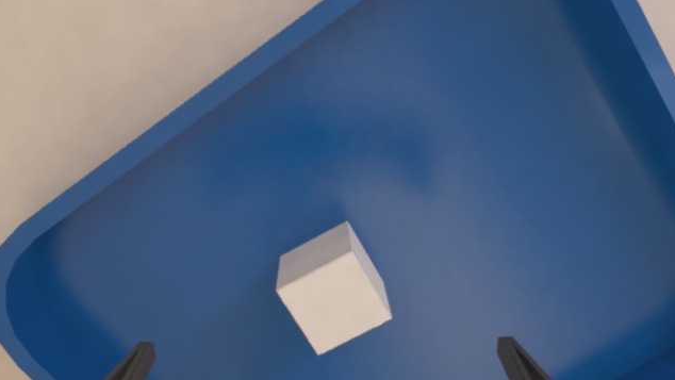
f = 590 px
Q: The spot at pixel (610, 368) vs the cube @ (332, 288): is the first one nearer the camera?
A: no
Q: In the actual world, the cube @ (332, 288) is how far from the spot at pixel (610, 368)? Measure in centimeters. Leave out the unit.
A: 13.8
Q: How far is the tray @ (433, 177) to the spot at pixel (655, 54)? Measure in centimeters. Leave out the unit.
A: 8.5
Q: Please estimate how far the spot at pixel (374, 294) lies from the spot at pixel (389, 267). Measure in centimeters. Leave out the unit.
A: 3.2
Q: Where along the depth axis is the tray @ (433, 177), counting from the camera? Measure in centimeters. Leave out the unit.
A: 22.6
Q: What depth would a depth sensor at the camera report for the spot at pixel (401, 102)? Measure in centimeters. Leave out the unit.
A: 21.7
